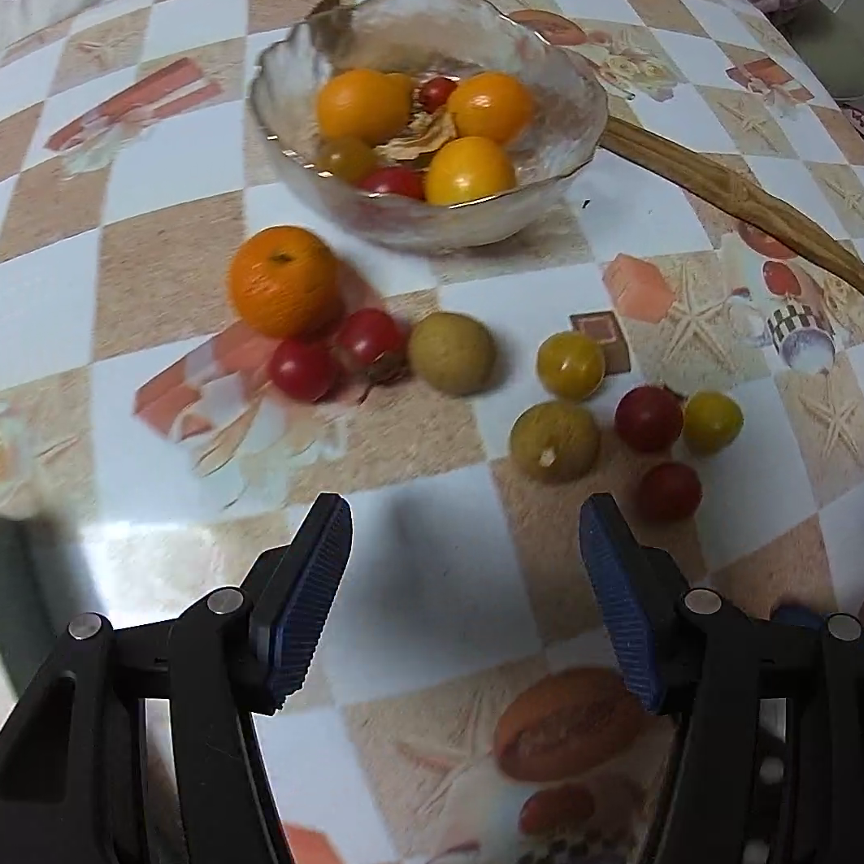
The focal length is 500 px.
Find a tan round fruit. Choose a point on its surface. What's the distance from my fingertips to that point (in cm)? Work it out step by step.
Where the fingertips would meet: pixel (464, 504), depth ~ 13.1 cm
Tan round fruit: pixel (453, 349), depth ~ 14.5 cm
Forward = object depth - fingertip depth = 14.5 - 13.1 = 1.4 cm
Right of the fingertips ~ -0.3 cm
Down from the fingertips ~ -4.2 cm
Straight-line distance = sqrt(forward**2 + right**2 + down**2) = sqrt(1.4**2 + (-0.3)**2 + (-4.2)**2) = 4.4 cm
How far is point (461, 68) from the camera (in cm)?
20.2
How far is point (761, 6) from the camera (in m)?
0.391
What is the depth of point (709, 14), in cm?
30.4
